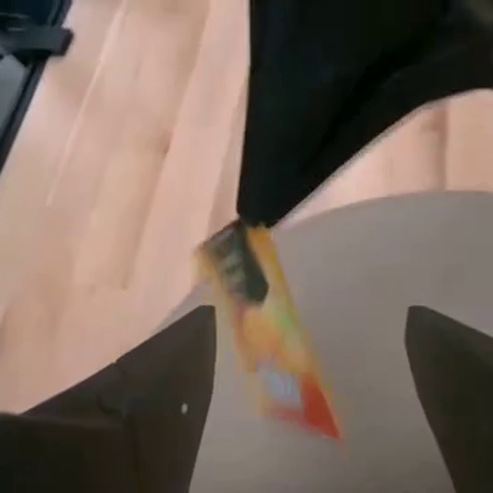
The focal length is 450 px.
I need the length of the orange-yellow tea sachet. I need it in cm. 6.7cm
